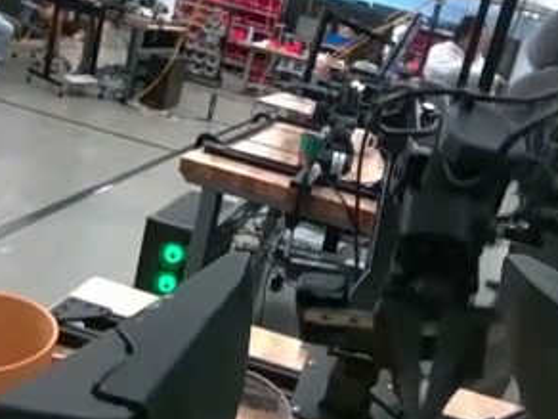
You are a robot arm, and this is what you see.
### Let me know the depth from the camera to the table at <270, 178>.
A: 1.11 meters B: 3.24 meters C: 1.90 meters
C: 1.90 meters

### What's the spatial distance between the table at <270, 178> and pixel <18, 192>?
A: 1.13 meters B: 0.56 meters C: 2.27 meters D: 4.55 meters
C: 2.27 meters

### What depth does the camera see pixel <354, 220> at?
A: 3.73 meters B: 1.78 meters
B: 1.78 meters

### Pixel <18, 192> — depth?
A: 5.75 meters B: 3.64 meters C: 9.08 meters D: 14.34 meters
B: 3.64 meters

